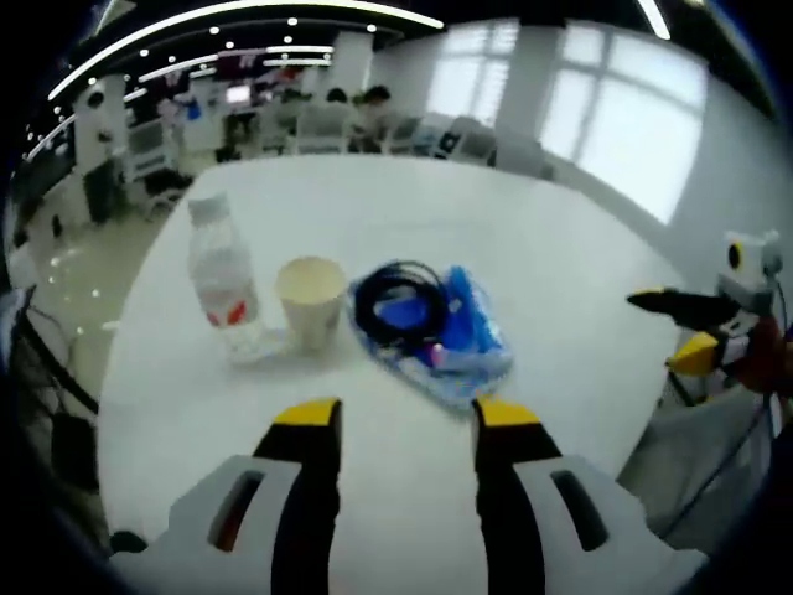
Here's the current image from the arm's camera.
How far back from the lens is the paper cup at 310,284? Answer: about 234 millimeters
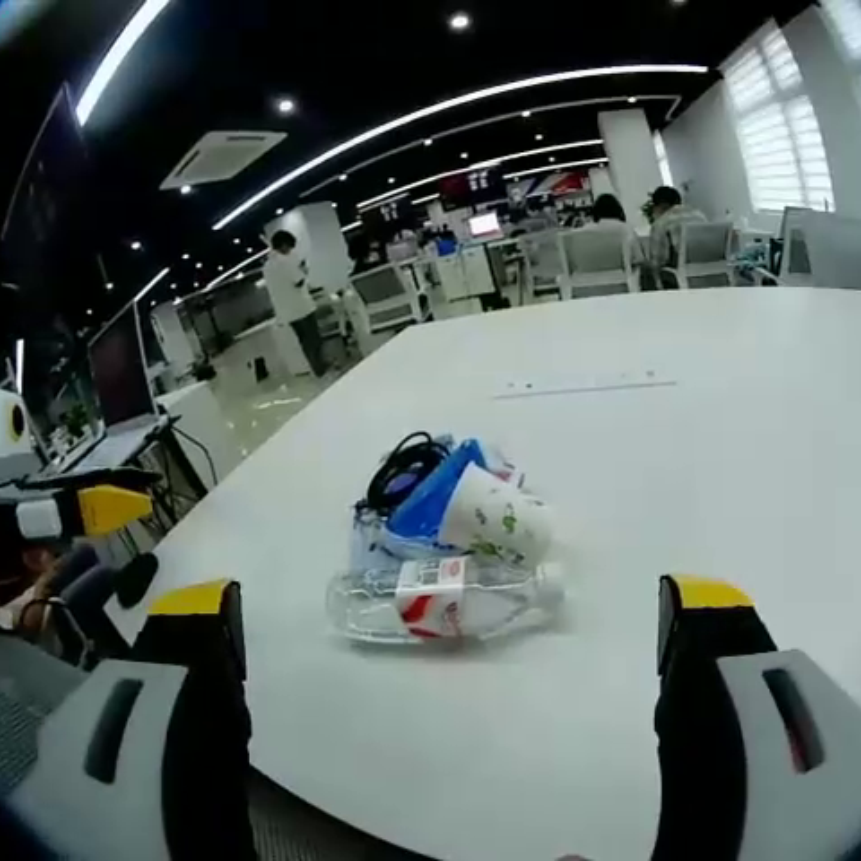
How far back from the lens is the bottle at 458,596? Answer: about 233 millimeters
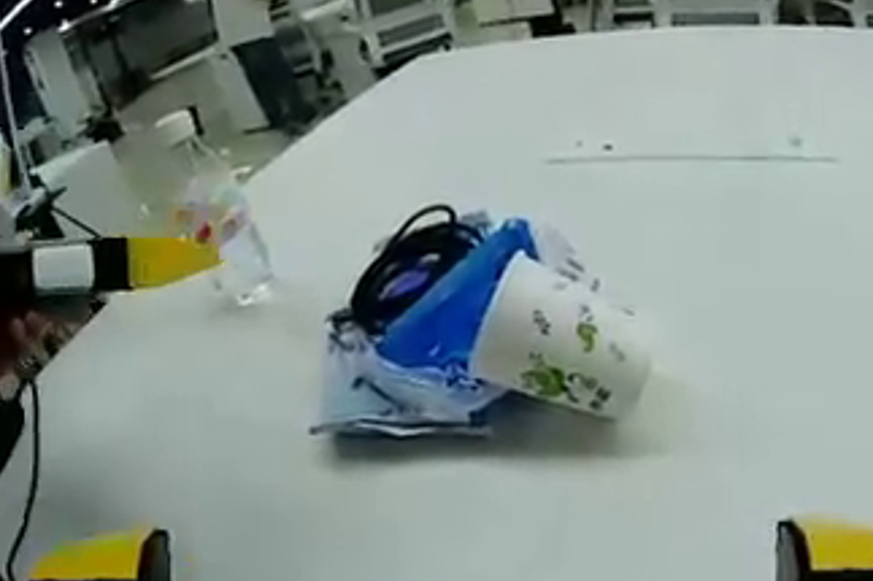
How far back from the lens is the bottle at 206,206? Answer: about 426 millimeters
